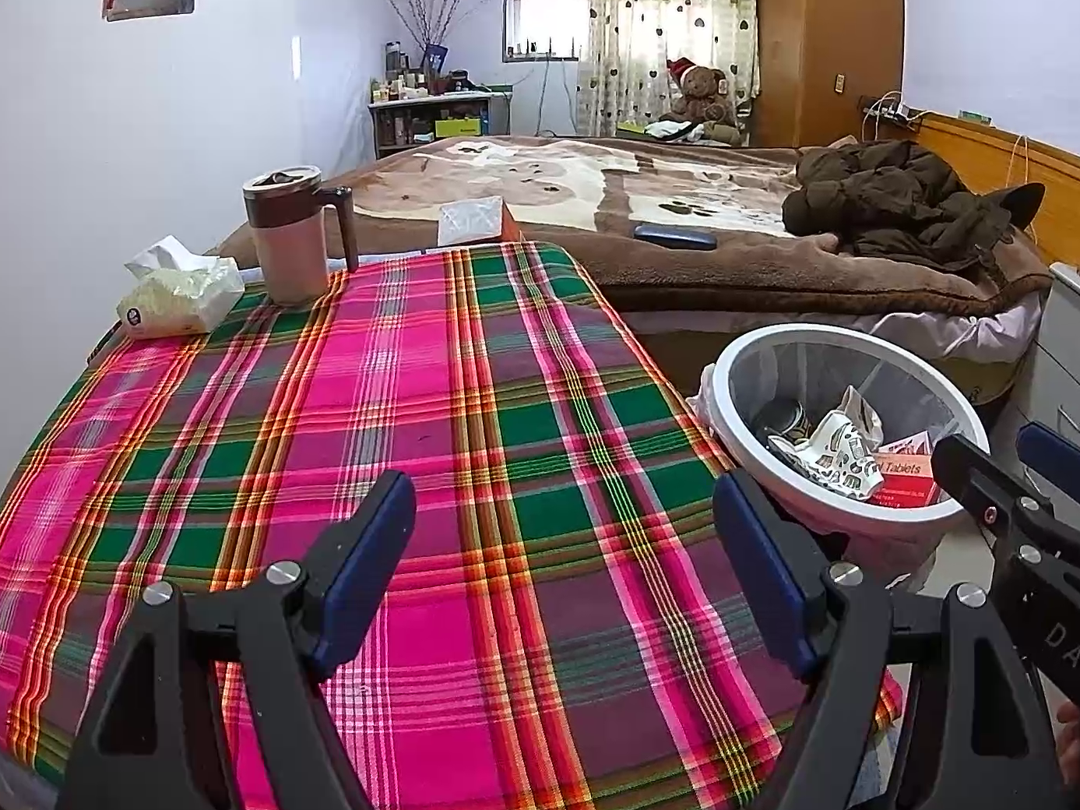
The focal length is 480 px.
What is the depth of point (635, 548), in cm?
21.9
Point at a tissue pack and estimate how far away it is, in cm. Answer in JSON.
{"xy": [177, 296], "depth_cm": 36.5}
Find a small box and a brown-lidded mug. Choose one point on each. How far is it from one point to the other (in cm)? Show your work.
Small box: at (473, 222), depth ~ 59.6 cm
Brown-lidded mug: at (290, 241), depth ~ 41.3 cm
Gap in the image plane ~ 16.5 cm
Depth gap = 59.6 - 41.3 = 18.3 cm
Distance = sqrt(gap in the image plane**2 + depth gap**2) = sqrt(16.5**2 + 18.3**2) = 24.6 cm
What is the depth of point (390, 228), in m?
0.802
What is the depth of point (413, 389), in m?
0.330
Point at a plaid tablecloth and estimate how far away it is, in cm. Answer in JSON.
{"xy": [430, 436], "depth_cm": 29.0}
